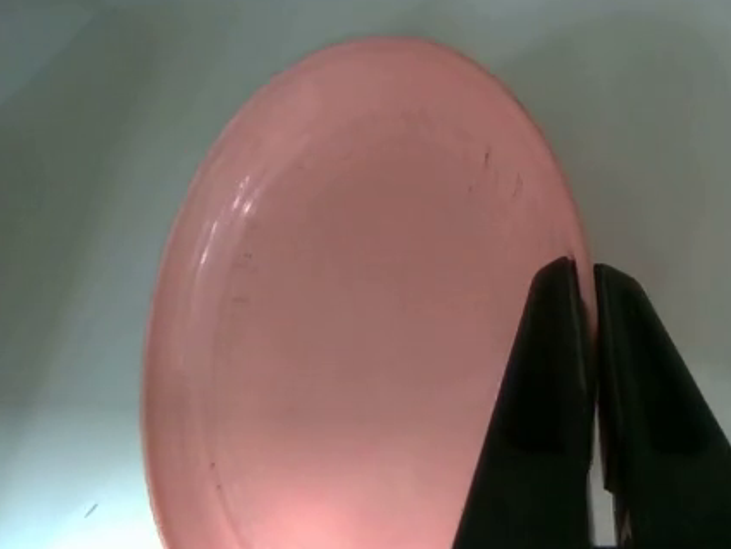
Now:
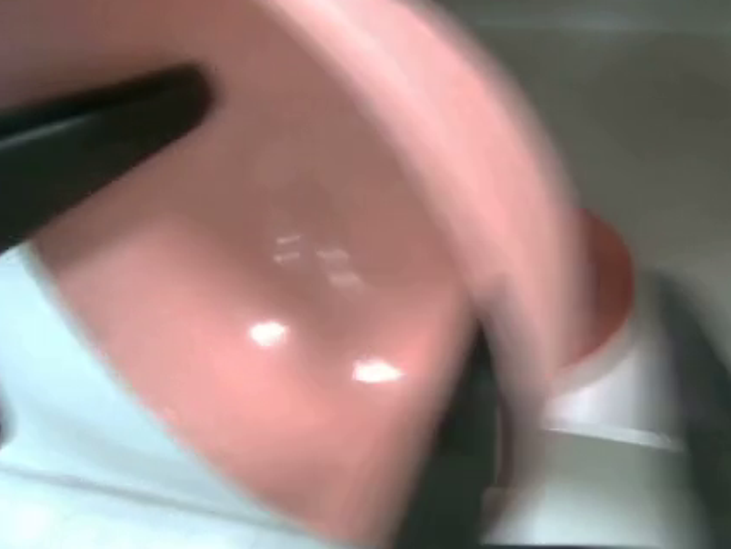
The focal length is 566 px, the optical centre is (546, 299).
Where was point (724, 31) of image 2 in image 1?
out of view
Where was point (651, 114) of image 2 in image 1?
out of view
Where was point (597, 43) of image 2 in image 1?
out of view
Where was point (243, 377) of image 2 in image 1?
out of view
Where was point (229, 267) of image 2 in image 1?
out of view
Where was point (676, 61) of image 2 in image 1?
out of view
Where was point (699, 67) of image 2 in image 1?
out of view
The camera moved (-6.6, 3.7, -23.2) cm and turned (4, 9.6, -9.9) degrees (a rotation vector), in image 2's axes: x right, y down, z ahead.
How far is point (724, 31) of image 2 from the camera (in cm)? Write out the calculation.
In image 1: out of view, so can't triangulate
Depth: about 59.8 cm
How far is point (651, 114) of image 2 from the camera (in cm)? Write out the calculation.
In image 1: out of view, so can't triangulate
Depth: about 56.0 cm
